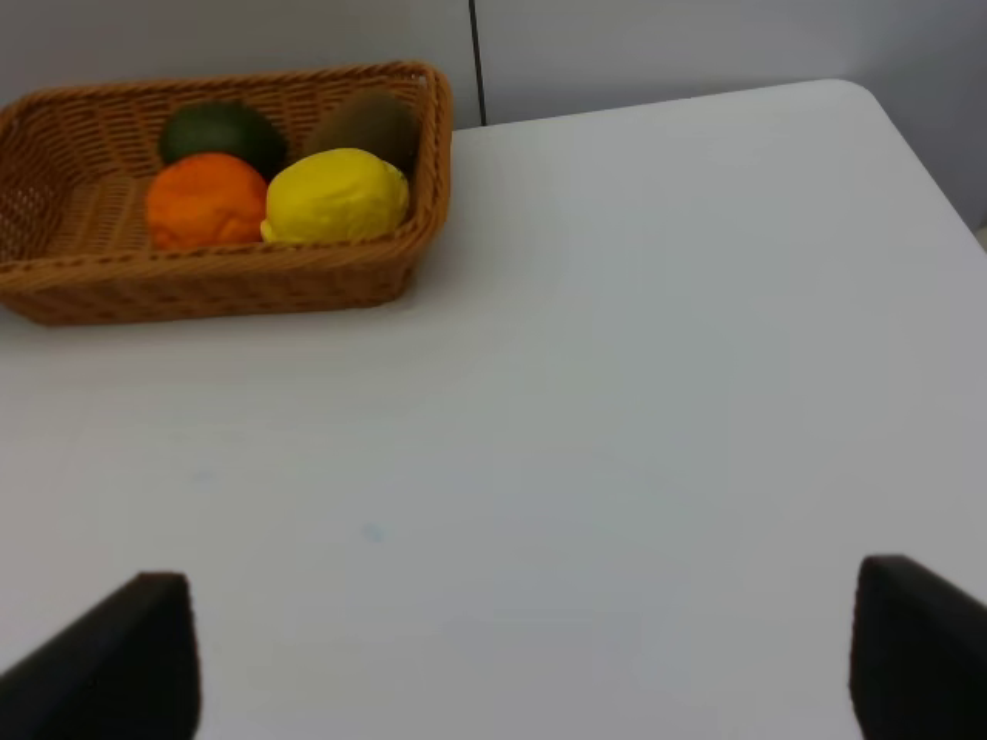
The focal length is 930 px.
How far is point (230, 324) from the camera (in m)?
0.56
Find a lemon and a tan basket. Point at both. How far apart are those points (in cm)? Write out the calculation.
Lemon: pixel (341, 193), depth ~ 52.1 cm
Tan basket: pixel (80, 262), depth ~ 50.4 cm
Difference across the image ~ 14.3 cm
Depth difference = 52.1 - 50.4 = 1.7 cm
Total distance = sqrt(difference across the image**2 + depth difference**2) = sqrt(14.3**2 + 1.7**2) = 14.4 cm
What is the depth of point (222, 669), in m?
0.41
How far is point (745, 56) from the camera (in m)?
0.67
